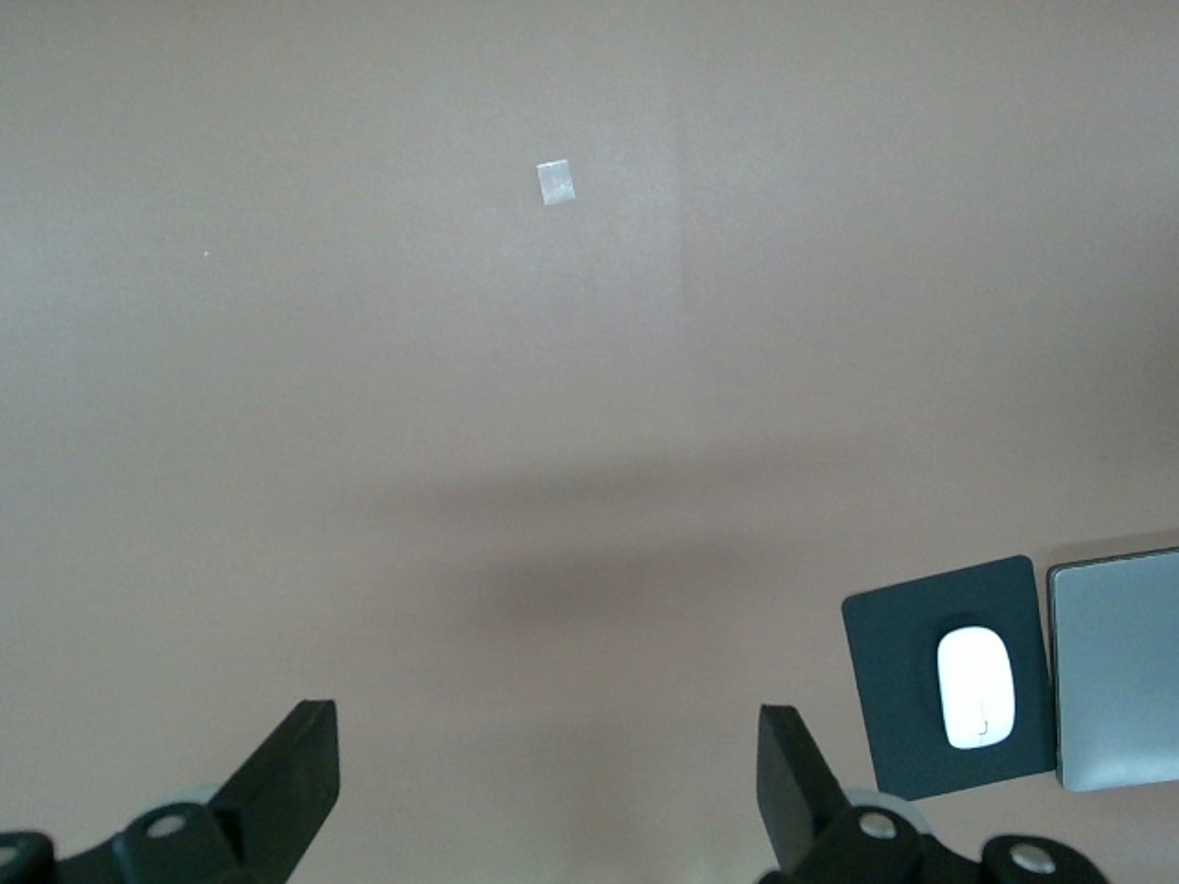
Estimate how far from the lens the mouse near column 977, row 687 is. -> Roughly 60.0 centimeters.
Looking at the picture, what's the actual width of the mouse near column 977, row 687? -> Probably around 6.1 centimeters.
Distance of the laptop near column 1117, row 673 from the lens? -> The depth is 60.2 centimeters.
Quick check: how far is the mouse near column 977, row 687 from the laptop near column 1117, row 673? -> That's roughly 12.1 centimeters.
